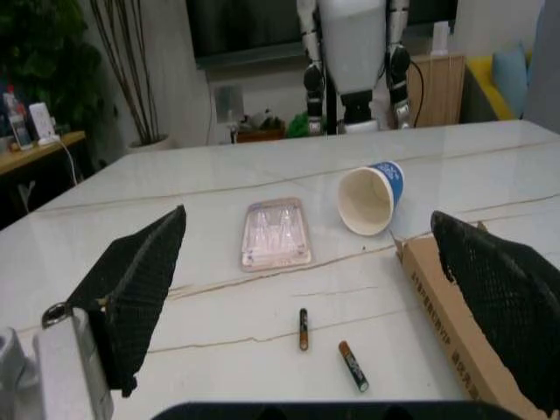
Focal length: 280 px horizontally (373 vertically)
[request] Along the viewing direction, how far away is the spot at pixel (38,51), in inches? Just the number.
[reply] 86.0
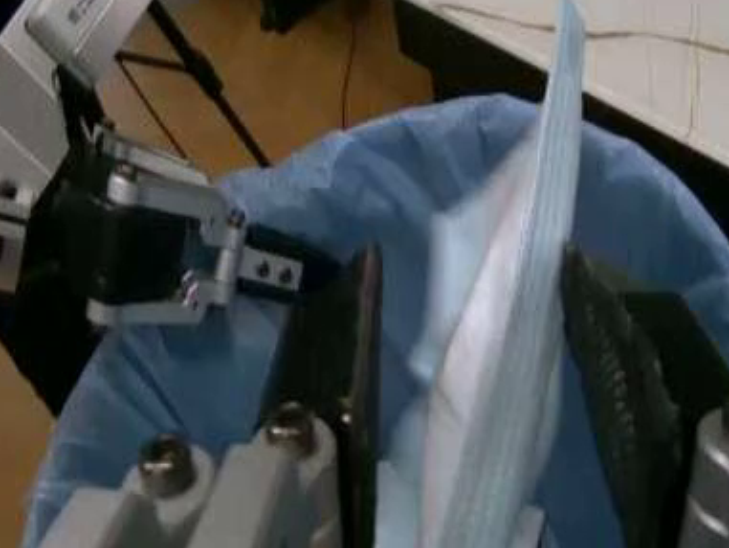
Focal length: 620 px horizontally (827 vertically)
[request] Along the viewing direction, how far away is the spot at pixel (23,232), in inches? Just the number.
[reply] 8.0
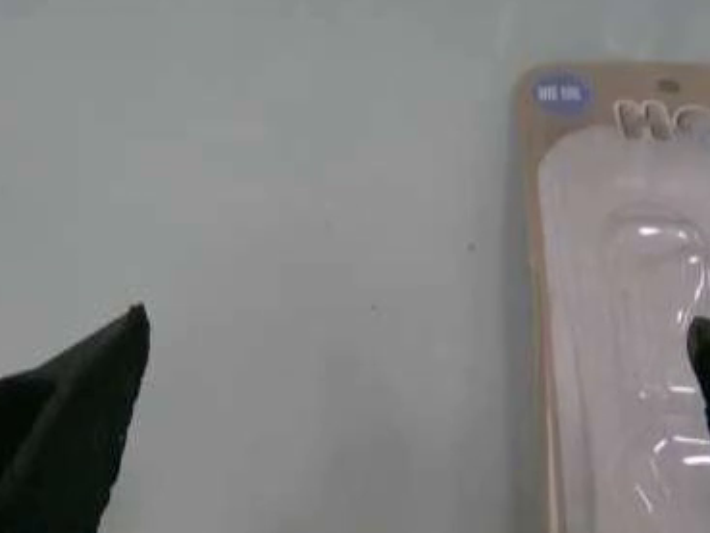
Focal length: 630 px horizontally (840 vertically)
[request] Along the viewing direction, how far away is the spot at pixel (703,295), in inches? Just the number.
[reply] 7.0
